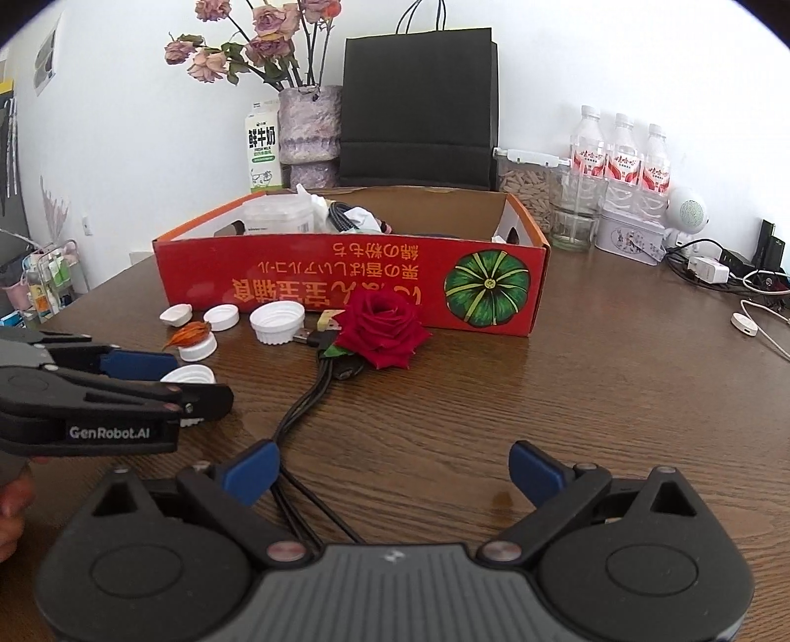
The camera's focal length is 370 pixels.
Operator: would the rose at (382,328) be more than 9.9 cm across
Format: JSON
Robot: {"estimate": false}
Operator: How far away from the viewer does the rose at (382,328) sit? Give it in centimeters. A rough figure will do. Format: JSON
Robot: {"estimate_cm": 22}
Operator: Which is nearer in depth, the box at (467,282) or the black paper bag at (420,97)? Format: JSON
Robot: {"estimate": "box"}
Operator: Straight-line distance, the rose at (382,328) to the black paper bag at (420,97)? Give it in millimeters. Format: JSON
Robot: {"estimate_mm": 459}
